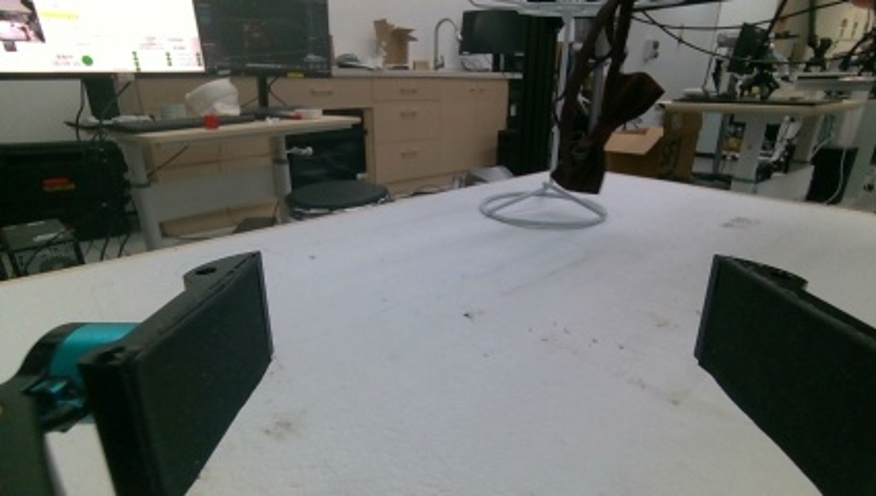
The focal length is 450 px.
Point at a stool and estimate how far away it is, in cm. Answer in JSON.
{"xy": [327, 197], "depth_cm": 135.6}
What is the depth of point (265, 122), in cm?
155.7
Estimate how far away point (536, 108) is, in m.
2.620
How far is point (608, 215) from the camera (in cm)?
48.5
